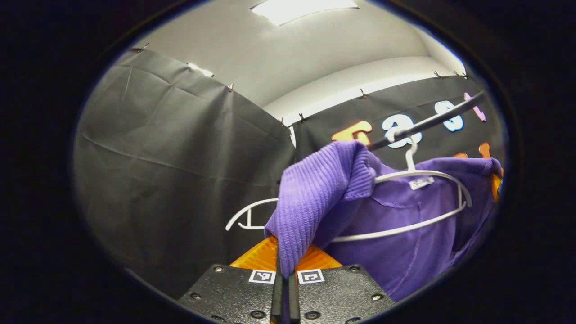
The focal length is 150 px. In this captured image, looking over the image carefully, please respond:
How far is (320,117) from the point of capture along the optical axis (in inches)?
39.45

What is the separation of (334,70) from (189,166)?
2.24m

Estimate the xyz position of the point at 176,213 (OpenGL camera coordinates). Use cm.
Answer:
(-34.4, -17.4, -32.5)

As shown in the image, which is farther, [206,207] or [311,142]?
[311,142]

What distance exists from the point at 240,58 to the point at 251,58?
0.461ft

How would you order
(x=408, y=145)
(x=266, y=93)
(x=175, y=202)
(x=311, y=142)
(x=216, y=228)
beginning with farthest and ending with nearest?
(x=266, y=93) → (x=311, y=142) → (x=408, y=145) → (x=216, y=228) → (x=175, y=202)

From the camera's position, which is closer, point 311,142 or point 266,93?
point 311,142

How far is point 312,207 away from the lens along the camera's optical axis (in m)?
0.09

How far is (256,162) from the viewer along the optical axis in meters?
0.71

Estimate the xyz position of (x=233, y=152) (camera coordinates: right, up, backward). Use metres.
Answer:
(-0.242, 0.058, -0.613)

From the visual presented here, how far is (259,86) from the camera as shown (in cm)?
182.1

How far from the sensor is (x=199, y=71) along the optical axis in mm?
542

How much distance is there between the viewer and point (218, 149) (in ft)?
1.80

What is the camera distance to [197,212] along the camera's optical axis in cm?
38.9

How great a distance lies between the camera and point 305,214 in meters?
0.09

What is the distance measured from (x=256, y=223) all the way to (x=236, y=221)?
0.10m

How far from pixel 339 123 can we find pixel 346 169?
34.50 inches

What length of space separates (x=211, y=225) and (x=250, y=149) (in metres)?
0.45

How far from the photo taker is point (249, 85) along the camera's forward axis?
5.750 feet

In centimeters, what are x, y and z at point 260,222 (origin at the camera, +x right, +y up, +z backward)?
(-11.9, -29.5, -58.6)

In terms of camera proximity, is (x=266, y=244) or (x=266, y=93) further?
(x=266, y=93)

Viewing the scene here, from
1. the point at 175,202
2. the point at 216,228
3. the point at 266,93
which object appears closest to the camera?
the point at 175,202

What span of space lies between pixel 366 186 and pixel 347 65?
2.31 meters
